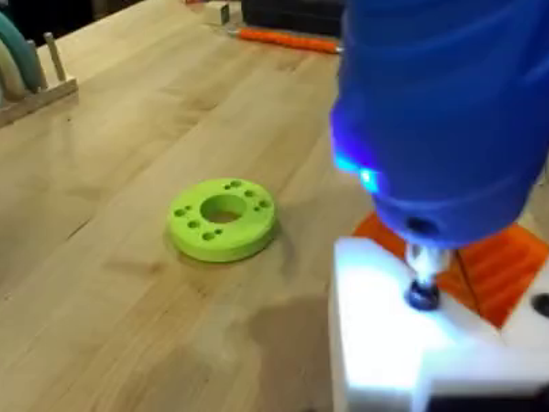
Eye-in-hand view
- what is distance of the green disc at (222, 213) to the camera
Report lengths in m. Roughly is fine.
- Its depth is about 0.42 m.
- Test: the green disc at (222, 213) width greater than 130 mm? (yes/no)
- no
